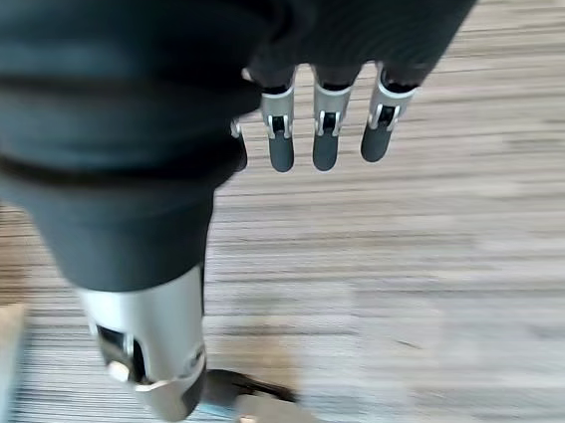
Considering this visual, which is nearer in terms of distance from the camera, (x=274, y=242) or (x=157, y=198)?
(x=157, y=198)

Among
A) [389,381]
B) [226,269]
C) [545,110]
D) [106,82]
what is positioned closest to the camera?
[106,82]

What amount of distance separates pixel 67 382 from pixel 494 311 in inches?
31.18

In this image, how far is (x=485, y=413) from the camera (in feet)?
1.644

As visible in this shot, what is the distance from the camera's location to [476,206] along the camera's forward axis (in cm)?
63.0

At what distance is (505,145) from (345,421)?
615 millimetres

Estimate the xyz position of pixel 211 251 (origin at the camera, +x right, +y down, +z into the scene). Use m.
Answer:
(-0.144, 0.082, 0.629)

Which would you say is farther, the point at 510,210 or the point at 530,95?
the point at 530,95

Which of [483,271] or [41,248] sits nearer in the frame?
[483,271]

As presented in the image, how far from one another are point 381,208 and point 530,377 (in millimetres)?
366

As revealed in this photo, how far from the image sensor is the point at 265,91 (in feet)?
0.415

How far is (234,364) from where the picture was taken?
548mm

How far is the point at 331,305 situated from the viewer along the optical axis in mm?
576

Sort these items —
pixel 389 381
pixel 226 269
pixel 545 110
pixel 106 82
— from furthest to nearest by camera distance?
pixel 545 110 > pixel 226 269 > pixel 389 381 > pixel 106 82

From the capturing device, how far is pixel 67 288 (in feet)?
2.070

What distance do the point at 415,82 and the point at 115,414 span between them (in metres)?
0.684

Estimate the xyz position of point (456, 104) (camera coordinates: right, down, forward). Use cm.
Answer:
(37.5, -23.0, 71.8)

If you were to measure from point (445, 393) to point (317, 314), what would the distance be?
0.237 meters

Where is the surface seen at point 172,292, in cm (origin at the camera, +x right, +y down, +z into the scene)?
(-2.2, 1.6, 6.1)

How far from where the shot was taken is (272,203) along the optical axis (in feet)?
2.162

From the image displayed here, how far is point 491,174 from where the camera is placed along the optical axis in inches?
25.69

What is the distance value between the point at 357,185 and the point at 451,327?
31.0cm

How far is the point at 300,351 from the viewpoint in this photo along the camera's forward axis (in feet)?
1.803
